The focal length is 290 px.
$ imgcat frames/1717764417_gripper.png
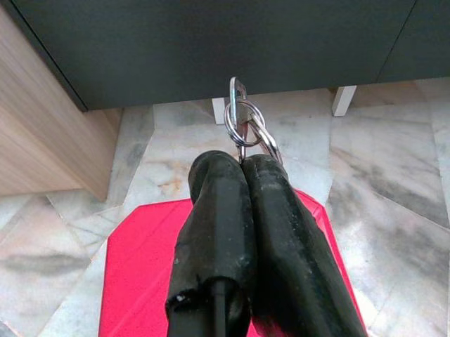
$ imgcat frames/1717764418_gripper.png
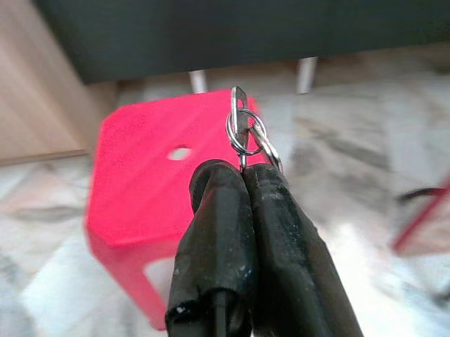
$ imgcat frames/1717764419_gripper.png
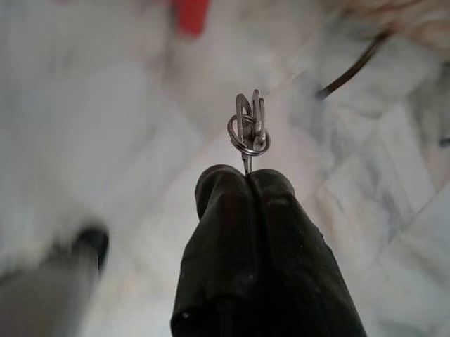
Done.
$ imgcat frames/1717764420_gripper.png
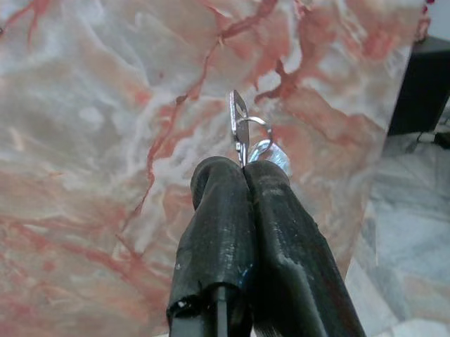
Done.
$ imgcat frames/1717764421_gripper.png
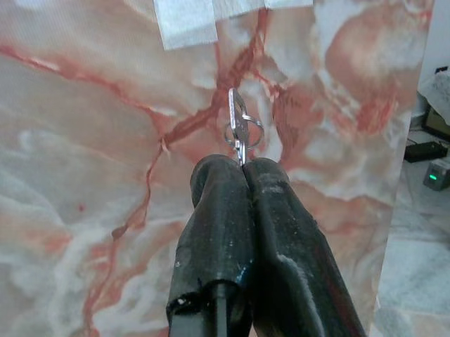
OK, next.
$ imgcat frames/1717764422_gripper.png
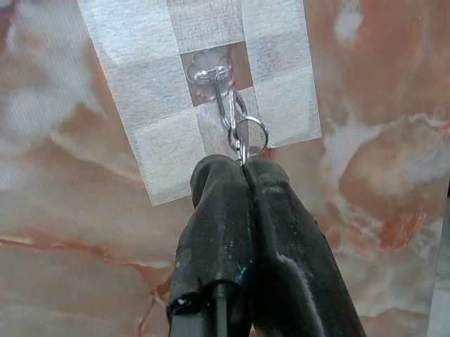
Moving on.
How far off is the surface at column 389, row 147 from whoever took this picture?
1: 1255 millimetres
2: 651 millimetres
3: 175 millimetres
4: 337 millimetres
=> 3
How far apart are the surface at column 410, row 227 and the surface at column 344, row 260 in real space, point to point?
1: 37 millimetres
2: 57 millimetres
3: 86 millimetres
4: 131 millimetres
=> 2
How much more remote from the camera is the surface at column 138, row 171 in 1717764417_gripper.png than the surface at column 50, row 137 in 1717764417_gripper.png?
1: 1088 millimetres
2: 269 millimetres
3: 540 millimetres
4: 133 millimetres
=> 2
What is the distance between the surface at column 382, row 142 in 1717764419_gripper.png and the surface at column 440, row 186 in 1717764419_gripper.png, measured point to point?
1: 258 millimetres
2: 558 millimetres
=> 1
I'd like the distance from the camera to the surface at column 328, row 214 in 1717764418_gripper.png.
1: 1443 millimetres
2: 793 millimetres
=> 2
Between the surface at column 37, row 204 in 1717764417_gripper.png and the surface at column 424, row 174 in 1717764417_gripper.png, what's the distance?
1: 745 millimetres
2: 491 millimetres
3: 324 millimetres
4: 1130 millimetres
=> 4
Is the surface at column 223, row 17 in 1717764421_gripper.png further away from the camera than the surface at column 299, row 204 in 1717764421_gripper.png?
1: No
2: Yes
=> 2
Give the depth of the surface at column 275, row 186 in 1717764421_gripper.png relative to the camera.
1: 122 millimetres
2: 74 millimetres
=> 2
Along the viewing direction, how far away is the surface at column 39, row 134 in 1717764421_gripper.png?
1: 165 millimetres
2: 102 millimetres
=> 1
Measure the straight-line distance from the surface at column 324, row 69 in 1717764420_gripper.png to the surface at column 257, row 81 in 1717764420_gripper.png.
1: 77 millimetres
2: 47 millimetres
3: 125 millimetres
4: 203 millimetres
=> 1
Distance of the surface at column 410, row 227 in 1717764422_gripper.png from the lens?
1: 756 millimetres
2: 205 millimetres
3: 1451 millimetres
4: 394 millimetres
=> 2
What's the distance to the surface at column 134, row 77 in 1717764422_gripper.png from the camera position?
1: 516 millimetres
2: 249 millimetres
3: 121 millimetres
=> 3
